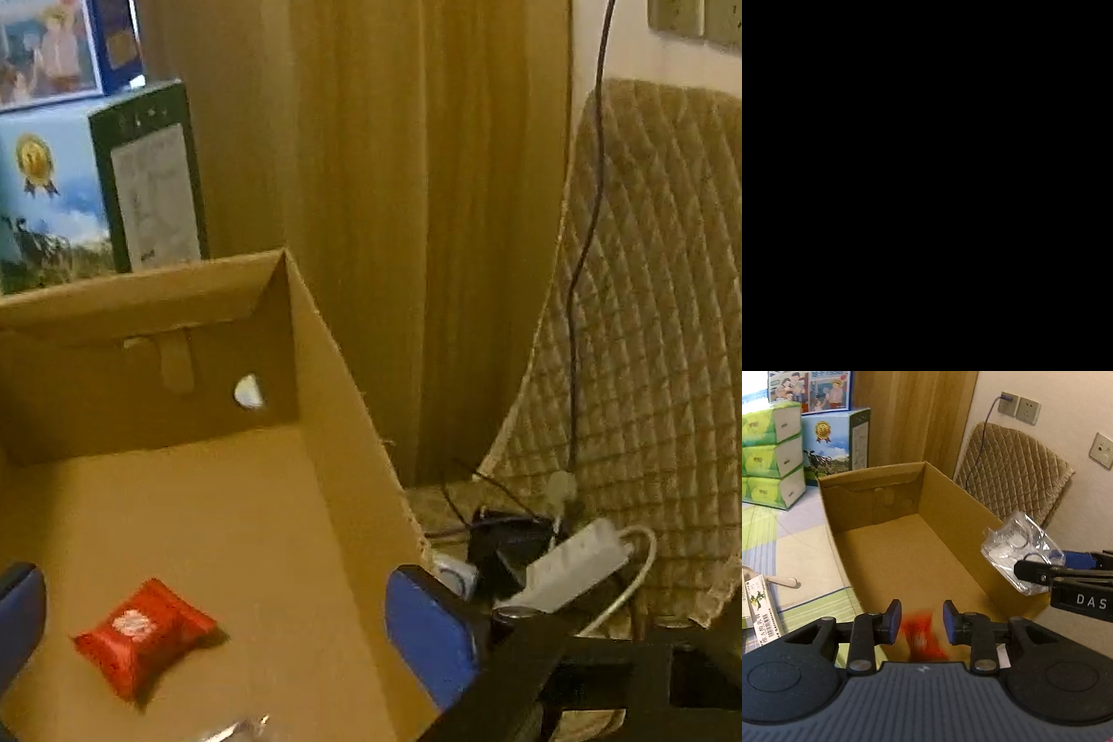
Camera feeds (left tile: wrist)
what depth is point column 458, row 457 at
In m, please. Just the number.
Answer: 1.050
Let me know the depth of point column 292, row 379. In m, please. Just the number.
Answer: 0.469
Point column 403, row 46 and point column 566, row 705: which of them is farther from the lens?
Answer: point column 403, row 46
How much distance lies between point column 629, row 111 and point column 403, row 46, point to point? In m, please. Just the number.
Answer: 0.248
